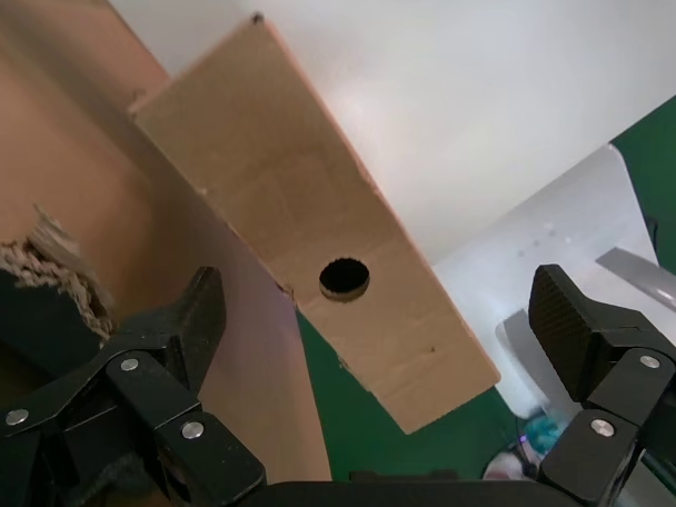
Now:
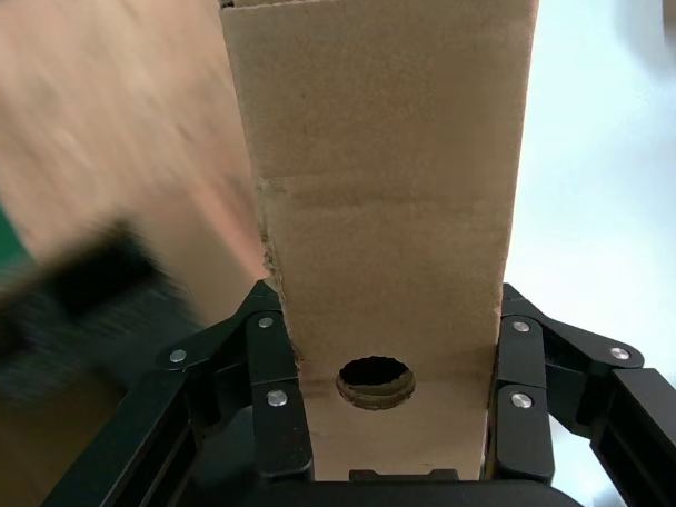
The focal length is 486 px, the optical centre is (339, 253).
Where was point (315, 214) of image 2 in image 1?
moved
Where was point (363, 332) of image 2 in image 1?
moved
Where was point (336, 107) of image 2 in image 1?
moved
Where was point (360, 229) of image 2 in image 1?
moved
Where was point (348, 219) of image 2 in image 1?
moved
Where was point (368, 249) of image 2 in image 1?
moved
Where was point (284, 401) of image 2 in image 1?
on the gripper
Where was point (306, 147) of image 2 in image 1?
moved
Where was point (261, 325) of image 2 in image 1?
on the gripper
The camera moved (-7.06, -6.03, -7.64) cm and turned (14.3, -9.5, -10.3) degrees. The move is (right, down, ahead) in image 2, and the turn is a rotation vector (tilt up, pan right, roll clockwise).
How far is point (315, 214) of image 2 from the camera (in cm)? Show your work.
Match in image 1: it moved, so can't triangulate
Depth by eye ~ 9.8 cm
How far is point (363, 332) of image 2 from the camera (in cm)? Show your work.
Match in image 1: it moved, so can't triangulate
Depth by eye ~ 11.4 cm
